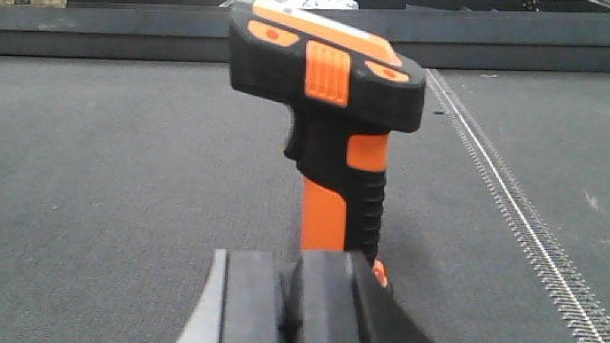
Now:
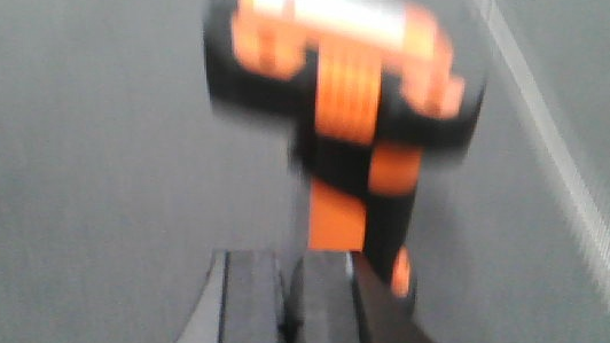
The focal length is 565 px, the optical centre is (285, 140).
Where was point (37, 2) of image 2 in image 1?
[72, 105]
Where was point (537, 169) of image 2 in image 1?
[501, 221]
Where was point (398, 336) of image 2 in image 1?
on the gripper
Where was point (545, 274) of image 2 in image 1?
[508, 293]
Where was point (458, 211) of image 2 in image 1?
[432, 249]
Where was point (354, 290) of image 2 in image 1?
on the gripper
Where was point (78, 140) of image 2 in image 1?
[105, 197]
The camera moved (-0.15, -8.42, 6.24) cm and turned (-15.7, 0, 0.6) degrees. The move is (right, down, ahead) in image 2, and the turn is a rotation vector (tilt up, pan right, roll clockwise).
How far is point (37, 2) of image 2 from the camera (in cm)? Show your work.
Same point in image 1: (72, 105)
Lens distortion: small
With the camera's turn undone = (72, 105) rotated by (15.7, 0, -0.6) degrees = (59, -55)
Parallax in y = -55 − 2 = -57 px
Pixels from centre = -55 − 140 = -195 px
Depth = (focal length × move down − pixels from centre × move ahead) / parallax = (565 × (-8.42) − (-195) × 6.24) / (-57) = (-4757.3 − (-1216.8)) / (-57) = -3540.5 / (-57) = 62.1 cm
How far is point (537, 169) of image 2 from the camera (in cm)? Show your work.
Same point in image 1: (501, 221)
Lens distortion: small
With the camera's turn undone = (501, 221) rotated by (15.7, 0, -0.6) degrees = (501, 63)
Parallax in y = 63 − 169 = -106 px
Pixels from centre = 63 − 140 = -77 px
Depth = (focal length × move down − pixels from centre × move ahead) / parallax = (565 × (-8.42) − (-77) × 6.24) / (-106) = (-4757.3 − (-480.48)) / (-106) = -4276.82 / (-106) = 40.3 cm
